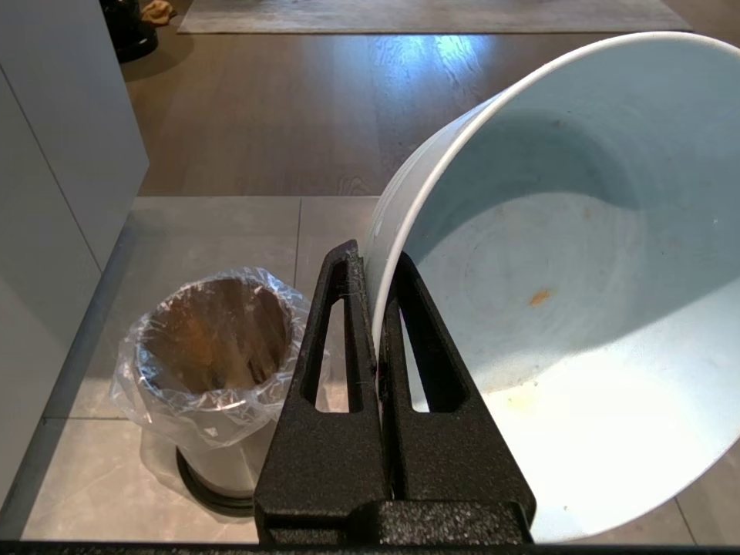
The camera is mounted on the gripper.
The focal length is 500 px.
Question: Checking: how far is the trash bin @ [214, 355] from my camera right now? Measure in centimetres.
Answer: 69.5

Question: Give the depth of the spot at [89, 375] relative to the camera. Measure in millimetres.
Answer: 878

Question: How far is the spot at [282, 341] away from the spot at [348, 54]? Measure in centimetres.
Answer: 145.0

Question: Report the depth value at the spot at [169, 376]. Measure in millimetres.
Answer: 595

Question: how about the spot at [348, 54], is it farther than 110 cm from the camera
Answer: yes

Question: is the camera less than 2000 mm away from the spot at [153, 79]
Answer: yes

